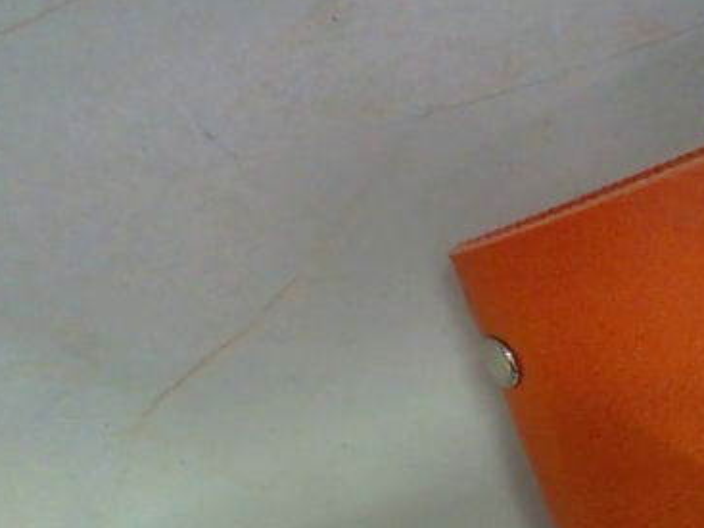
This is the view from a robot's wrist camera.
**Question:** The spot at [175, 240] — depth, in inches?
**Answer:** 3.7

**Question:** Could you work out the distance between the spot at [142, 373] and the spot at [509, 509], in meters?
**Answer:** 0.050

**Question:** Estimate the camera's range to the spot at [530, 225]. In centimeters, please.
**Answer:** 8.4

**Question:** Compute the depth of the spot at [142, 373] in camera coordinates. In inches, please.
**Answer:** 3.8

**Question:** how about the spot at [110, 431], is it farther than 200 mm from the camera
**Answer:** no

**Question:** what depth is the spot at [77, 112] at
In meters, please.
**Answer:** 0.094

